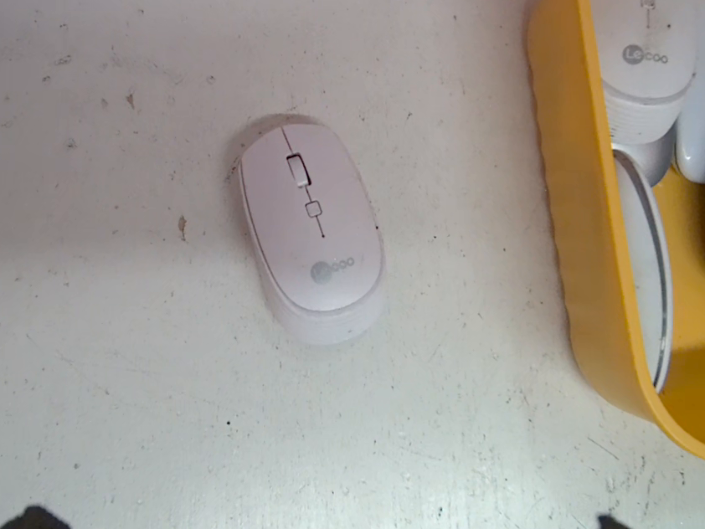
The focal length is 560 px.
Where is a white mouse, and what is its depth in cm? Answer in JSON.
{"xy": [306, 205], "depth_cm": 25.5}
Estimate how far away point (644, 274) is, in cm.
27.0
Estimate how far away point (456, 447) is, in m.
0.28
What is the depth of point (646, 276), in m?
0.27
